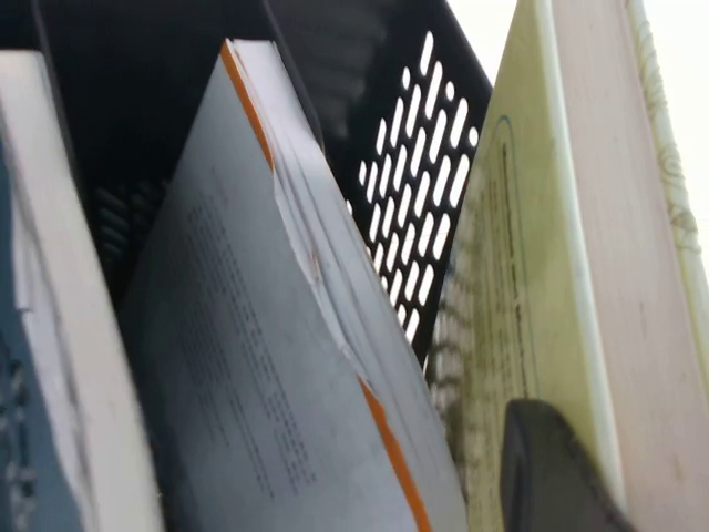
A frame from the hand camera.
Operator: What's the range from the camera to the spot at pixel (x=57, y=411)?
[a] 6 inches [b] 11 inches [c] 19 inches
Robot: [a] 6 inches
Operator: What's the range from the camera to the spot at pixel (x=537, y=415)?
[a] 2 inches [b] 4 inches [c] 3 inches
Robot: [b] 4 inches
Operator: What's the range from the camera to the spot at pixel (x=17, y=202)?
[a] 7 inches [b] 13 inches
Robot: [a] 7 inches
